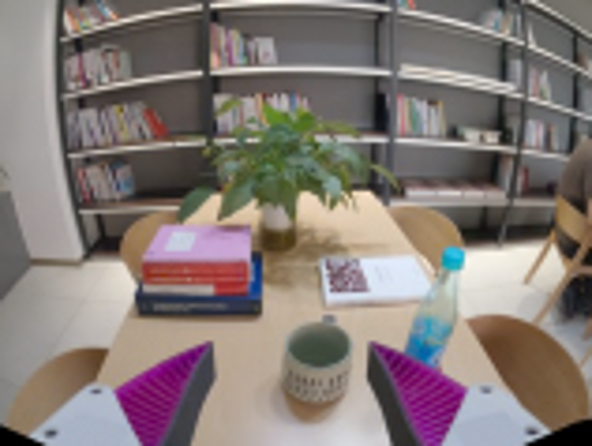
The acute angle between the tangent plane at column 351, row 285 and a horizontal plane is 2°.
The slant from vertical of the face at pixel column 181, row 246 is 89°.
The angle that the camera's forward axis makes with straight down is 66°.
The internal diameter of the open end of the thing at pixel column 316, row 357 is 9 cm.
